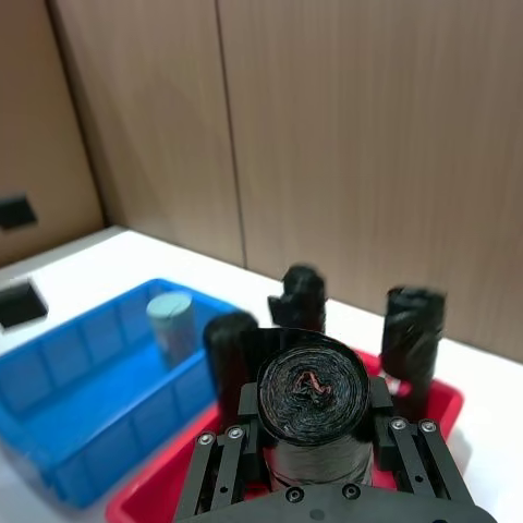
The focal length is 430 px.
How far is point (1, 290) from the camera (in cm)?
17.7
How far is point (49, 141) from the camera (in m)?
0.768
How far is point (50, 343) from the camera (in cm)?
45.5
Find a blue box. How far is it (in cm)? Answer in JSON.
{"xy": [84, 398], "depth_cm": 46.8}
